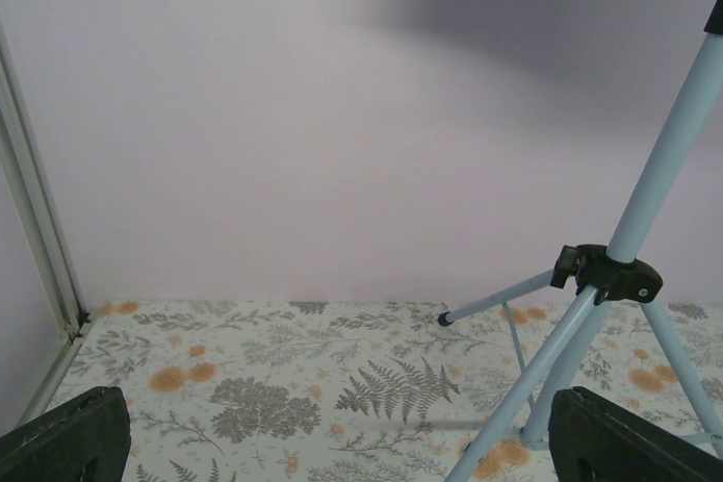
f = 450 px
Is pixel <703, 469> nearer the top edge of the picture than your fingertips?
No.
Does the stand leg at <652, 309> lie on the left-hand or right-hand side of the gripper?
I'd say right.
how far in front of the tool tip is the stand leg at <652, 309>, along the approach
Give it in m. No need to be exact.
Approximately 0.22 metres.
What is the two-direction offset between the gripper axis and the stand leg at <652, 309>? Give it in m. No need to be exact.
It's 0.24 metres to the right and 0.11 metres down in the gripper's frame.
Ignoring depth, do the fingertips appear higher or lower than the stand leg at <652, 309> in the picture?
The fingertips are lower in the picture.
